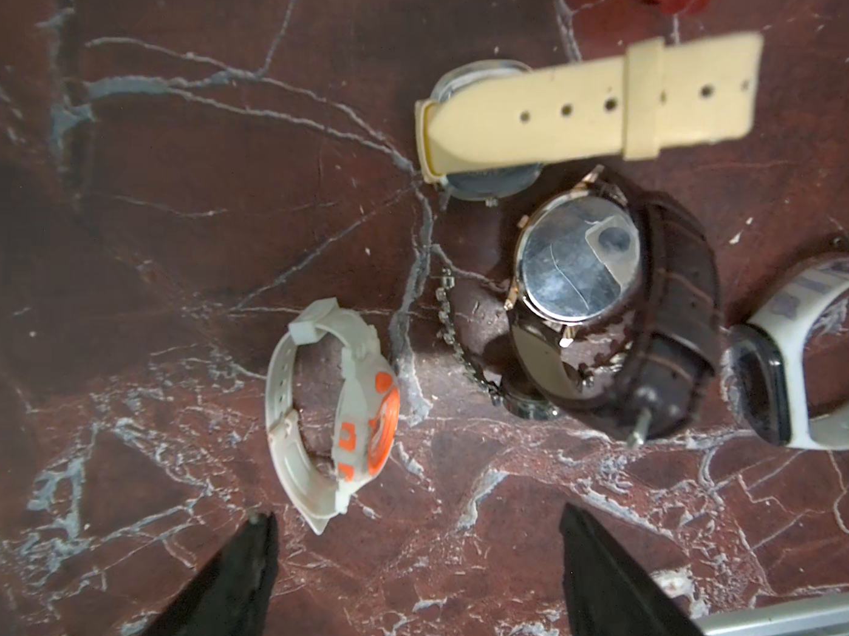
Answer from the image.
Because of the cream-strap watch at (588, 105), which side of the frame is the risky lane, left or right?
right
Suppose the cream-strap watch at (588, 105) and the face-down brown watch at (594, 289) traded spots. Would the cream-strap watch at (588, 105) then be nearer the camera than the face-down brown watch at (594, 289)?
no
